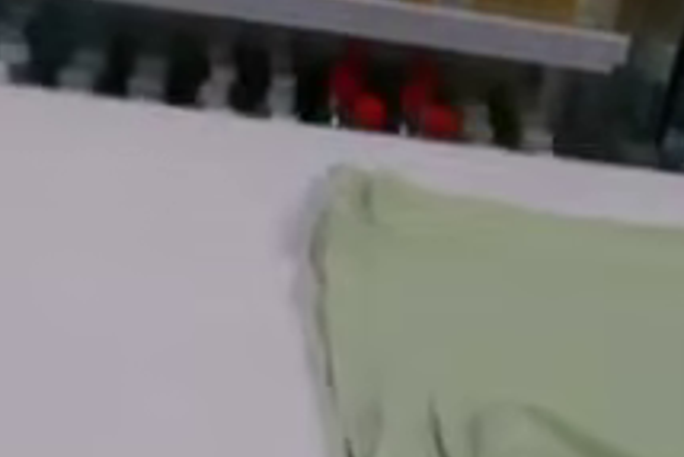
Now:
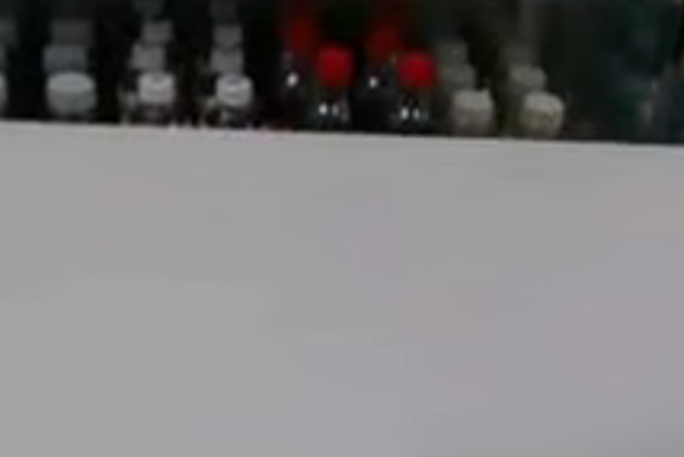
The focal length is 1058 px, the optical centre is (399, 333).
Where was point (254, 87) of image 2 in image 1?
hidden
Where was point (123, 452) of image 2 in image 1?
[191, 288]
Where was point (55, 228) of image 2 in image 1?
[153, 165]
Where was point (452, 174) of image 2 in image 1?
[435, 164]
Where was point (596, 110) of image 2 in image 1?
hidden
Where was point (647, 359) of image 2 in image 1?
[549, 284]
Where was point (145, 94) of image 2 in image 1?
hidden
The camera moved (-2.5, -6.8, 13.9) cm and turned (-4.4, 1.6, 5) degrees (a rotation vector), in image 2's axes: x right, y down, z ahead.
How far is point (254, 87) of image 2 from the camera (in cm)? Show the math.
Same point in image 1: hidden, so can't triangulate
Depth: about 95.9 cm
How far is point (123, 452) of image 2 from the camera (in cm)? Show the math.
Same point in image 1: (191, 288)
Lens distortion: small
Corrected for the turn = (191, 288) rotated by (4.4, -1.6, -5) degrees = (152, 226)
Shift in y = 226 - 452 = -226 px
Pixels from centre = 226 - 333 = -107 px
Depth = (focal length * move down - pixels from centre * move ahead) / shift = (1058 * (-6.8) - (-107) * 13.9) / (-226) = (-7194.4 - (-1487.3)) / (-226) = -5707.1 / (-226) = 25.3 cm
